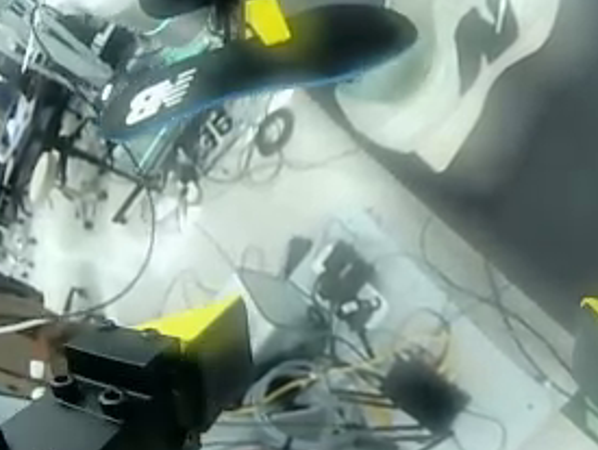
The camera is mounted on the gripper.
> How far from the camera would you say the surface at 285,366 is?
about 119 cm
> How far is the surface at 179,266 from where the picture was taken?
about 203 cm
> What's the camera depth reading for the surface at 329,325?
about 124 cm
